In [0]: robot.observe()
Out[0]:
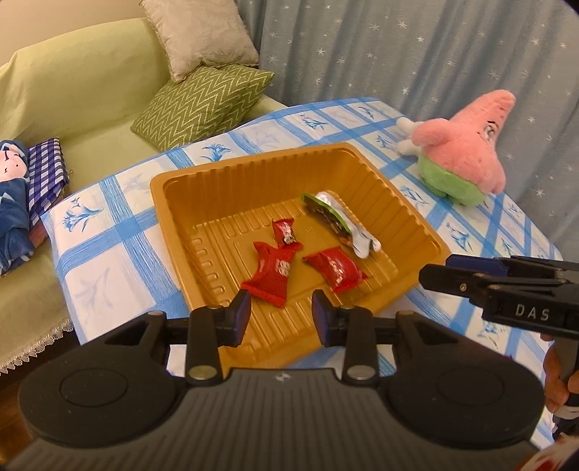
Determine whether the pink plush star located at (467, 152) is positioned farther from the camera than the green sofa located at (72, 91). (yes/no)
no

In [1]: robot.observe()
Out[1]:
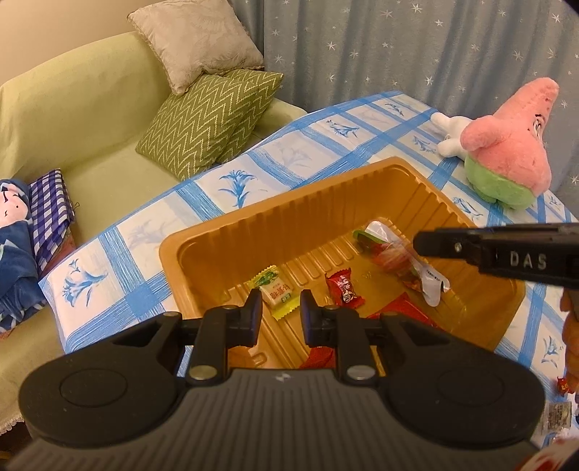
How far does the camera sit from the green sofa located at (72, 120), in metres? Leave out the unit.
0.685

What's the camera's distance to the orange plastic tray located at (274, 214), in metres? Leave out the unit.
0.227

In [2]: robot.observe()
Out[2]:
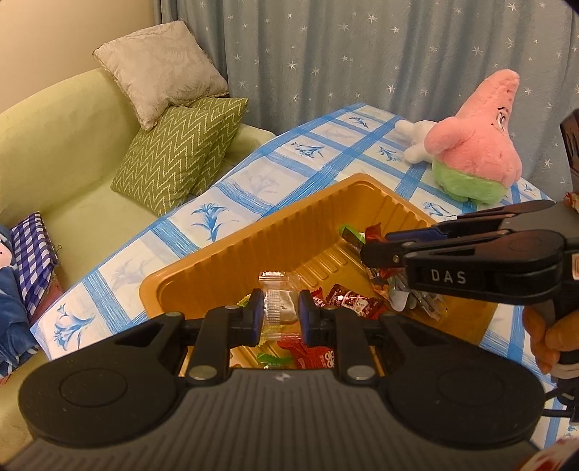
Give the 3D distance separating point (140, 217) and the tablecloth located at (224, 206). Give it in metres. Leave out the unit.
0.586

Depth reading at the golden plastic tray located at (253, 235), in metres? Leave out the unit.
0.236

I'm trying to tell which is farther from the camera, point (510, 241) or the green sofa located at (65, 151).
green sofa located at (65, 151)

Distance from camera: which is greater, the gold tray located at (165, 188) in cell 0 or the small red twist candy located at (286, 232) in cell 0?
small red twist candy

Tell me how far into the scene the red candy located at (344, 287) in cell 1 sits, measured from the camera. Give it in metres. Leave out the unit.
0.228

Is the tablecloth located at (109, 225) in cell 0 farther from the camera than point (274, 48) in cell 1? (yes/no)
no

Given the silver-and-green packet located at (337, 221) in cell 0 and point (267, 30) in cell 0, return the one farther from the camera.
point (267, 30) in cell 0

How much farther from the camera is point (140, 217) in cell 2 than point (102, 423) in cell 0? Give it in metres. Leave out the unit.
0.760

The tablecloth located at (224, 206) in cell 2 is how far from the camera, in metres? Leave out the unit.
0.356

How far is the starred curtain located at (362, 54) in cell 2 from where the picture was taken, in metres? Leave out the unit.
0.653

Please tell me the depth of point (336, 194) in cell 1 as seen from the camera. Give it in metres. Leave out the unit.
0.255

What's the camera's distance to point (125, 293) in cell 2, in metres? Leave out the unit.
0.252

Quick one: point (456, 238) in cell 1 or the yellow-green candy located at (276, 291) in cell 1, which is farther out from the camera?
yellow-green candy located at (276, 291) in cell 1

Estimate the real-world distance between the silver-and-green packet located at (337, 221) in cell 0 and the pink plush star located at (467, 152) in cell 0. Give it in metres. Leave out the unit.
0.269

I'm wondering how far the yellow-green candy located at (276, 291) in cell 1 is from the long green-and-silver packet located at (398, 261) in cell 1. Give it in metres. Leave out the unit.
0.123

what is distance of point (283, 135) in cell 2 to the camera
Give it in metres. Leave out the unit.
0.502

